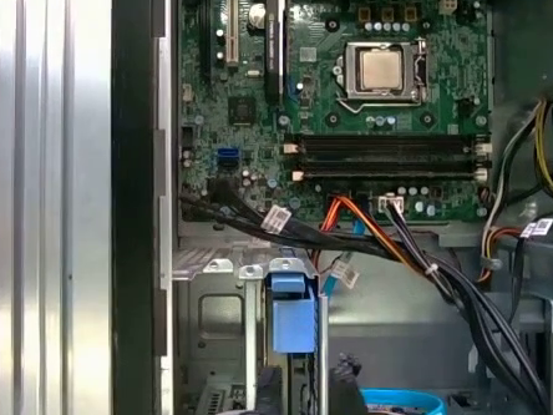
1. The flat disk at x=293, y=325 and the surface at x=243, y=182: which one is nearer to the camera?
the flat disk at x=293, y=325
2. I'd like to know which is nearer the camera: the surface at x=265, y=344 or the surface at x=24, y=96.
the surface at x=265, y=344
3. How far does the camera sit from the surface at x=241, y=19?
~38.0 cm
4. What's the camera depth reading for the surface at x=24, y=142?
~40.0 cm
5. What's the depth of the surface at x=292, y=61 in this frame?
~38.4 cm
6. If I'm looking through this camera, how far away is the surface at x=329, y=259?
~34.9 cm
